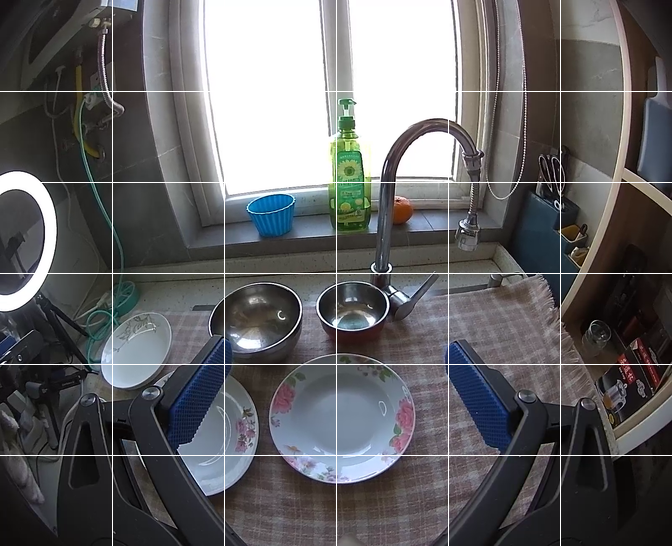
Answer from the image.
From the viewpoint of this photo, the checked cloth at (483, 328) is 39.6 centimeters away.
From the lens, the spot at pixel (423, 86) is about 51.6 centimeters away.
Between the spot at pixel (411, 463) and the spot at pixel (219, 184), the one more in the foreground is the spot at pixel (411, 463).
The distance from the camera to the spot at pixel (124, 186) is 44.0 centimeters.
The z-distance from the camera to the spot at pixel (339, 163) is 47.9 centimeters.
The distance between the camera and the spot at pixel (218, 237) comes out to 59.0 centimeters.
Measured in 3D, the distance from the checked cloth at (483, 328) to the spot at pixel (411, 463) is 26.4 centimeters.
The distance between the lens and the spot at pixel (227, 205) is 62.6 centimeters.
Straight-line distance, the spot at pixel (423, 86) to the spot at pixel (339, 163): 33.6 centimeters.
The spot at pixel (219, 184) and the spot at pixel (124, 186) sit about 25.7 centimeters from each other.
